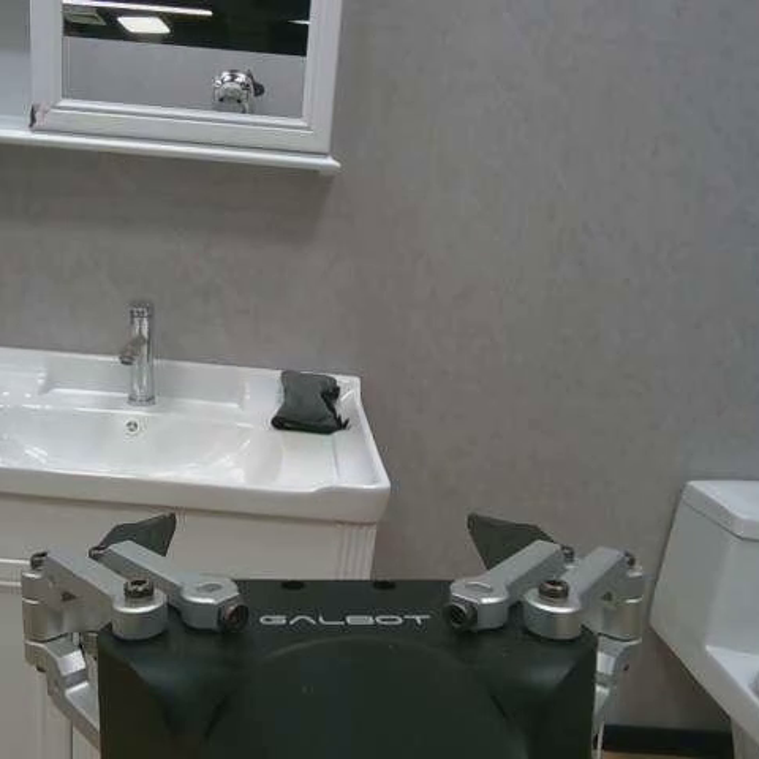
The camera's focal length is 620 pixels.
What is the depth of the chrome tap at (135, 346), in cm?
114.3
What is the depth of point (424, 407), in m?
1.187
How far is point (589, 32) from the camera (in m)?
1.017
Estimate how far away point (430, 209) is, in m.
1.094
